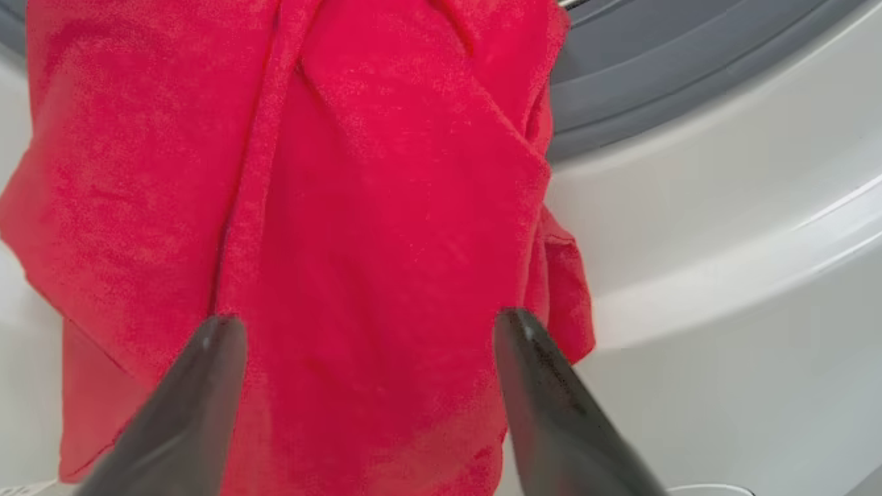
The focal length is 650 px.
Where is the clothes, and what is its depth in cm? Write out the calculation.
Position in the image: (336, 155)
Edge pixels: (33, 288), (546, 160)
Apparent size = √((546 - 33)² + (288 - 160)²) = 529 px
Actual size ≈ 12.3 cm
Depth = focal length · actual size / apparent size = 650 · 12.3 / 529 = 15.1 cm
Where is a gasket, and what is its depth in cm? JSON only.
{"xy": [732, 21], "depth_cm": 16.8}
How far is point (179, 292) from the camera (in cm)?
14.8
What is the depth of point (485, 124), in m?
0.154
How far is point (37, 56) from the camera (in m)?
0.155
